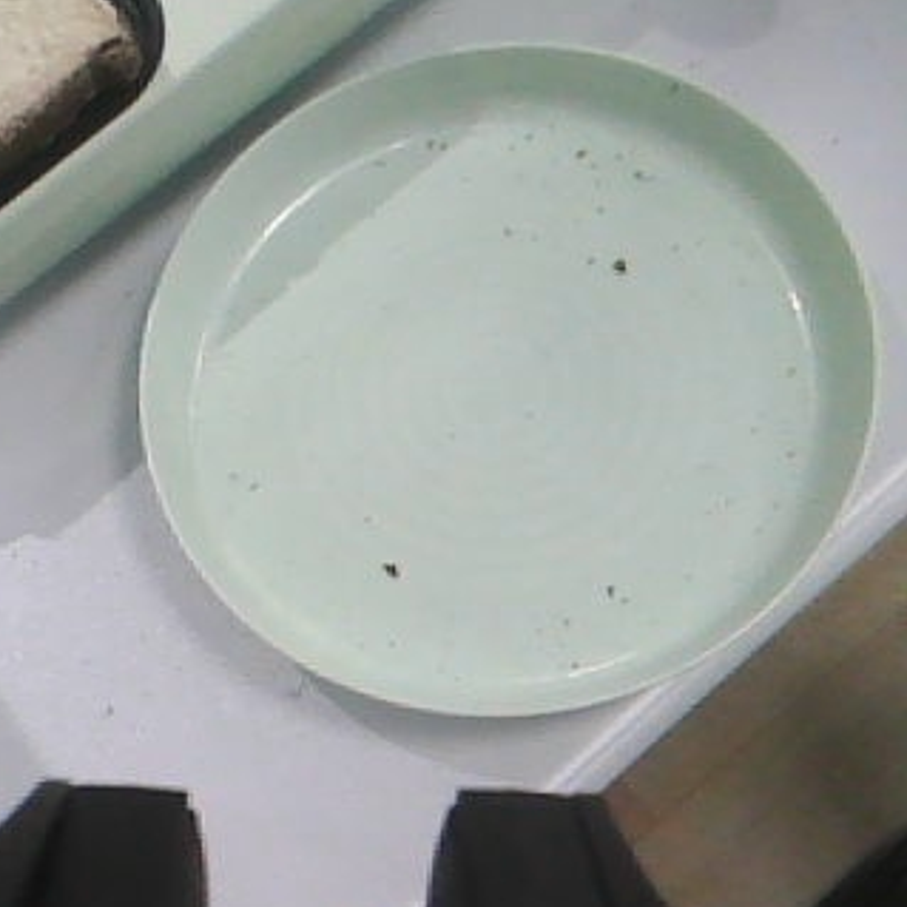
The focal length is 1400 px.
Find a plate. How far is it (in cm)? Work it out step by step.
Pixel: (510, 342)
Opposite edges: (163, 497), (856, 266)
Apparent size = sqrt((856 - 163)**2 + (497 - 266)**2) = 730 px
Real size ~ 18.4 cm
Depth = focal length * real size / apparent size = 1400 * 18.4 / 730 = 35.3 cm
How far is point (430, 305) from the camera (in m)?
0.381
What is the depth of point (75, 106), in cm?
33.5
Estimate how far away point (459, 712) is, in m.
0.339
